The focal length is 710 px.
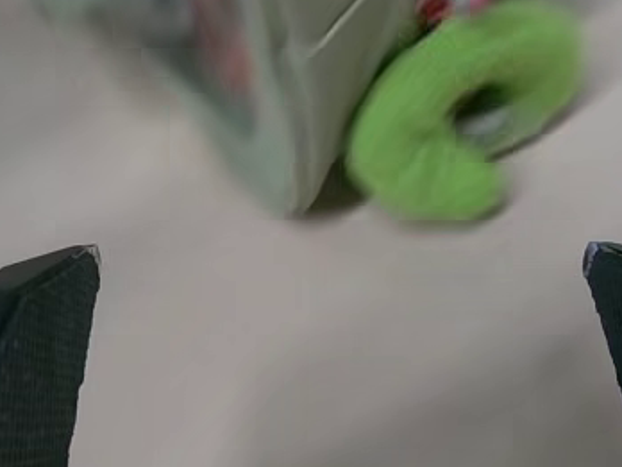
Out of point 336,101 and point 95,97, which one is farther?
point 95,97

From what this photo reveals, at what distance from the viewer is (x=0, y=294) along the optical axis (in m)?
0.075

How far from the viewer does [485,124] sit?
0.195 meters

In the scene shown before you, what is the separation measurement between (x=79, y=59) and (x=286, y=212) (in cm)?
11.7

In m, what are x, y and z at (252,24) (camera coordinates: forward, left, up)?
(0.153, 0.013, 0.046)

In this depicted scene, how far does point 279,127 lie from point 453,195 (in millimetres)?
49

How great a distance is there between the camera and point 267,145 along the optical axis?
7.33 inches

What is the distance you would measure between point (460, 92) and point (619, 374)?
0.323 feet

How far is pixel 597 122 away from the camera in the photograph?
212 mm

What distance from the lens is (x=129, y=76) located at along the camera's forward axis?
0.841ft

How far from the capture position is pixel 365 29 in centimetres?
16.3

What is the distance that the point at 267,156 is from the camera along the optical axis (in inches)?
7.50

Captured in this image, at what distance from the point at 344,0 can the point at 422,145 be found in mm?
45

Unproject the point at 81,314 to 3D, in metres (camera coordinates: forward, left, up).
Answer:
(0.094, 0.031, -0.011)

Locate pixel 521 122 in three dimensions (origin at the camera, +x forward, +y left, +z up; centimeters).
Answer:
(19.8, -5.8, 3.1)

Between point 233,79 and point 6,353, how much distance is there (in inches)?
4.74

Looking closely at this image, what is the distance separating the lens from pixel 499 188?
0.187m

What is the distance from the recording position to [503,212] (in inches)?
7.86
